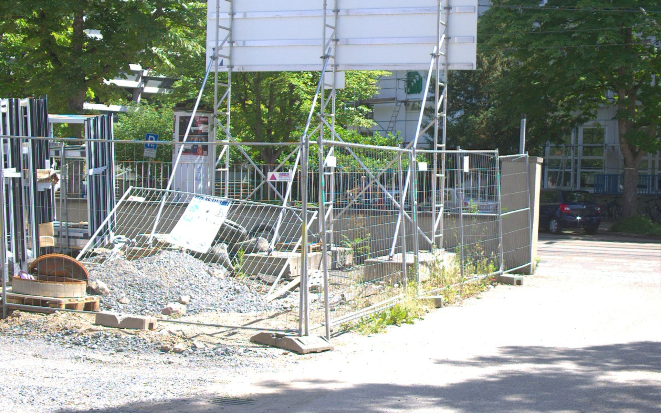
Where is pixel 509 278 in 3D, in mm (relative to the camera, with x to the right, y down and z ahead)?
(2722, 1147, 17773)

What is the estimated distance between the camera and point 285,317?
1321 centimetres

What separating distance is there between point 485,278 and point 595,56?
20.6 metres

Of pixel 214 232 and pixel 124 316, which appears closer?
pixel 124 316

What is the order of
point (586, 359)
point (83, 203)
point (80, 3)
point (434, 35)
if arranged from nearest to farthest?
1. point (586, 359)
2. point (434, 35)
3. point (83, 203)
4. point (80, 3)

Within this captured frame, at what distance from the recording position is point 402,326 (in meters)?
12.9

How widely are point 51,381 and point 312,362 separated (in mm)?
2398

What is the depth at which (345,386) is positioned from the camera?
9.36 m

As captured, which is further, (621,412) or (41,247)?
(41,247)

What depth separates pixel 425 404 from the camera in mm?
8694

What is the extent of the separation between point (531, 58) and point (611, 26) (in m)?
4.04

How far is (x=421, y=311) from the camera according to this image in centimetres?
1363

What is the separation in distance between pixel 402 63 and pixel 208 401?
12173mm

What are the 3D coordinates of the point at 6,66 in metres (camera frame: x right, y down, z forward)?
(-16.45, -6.92, 60.25)

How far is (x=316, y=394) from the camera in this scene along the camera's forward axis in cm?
904

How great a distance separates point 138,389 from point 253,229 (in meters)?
9.79

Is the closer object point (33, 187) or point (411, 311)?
point (411, 311)

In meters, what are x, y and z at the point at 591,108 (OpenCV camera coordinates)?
(9.76, -3.47, 43.80)

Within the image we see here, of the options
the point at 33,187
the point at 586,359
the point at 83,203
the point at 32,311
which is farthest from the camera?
the point at 83,203

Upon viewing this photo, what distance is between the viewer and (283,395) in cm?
900

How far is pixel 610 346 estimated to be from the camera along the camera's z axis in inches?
468

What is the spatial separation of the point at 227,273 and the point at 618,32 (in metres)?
22.4

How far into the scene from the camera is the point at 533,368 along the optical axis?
34.2 ft
